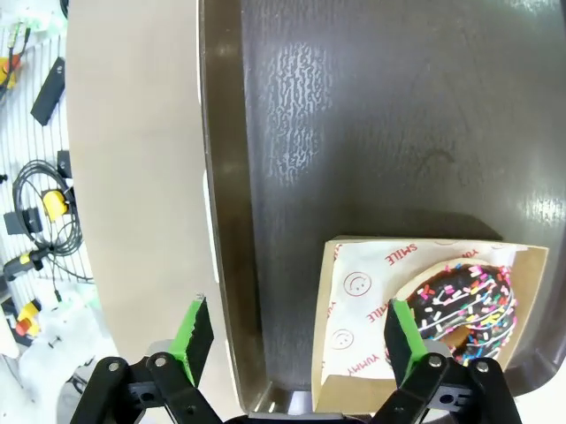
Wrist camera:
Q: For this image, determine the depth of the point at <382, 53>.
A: About 35.4 centimetres.
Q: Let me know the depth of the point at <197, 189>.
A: The camera is 42.7 centimetres from the point at <197, 189>.
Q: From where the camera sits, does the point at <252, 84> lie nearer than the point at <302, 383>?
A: yes
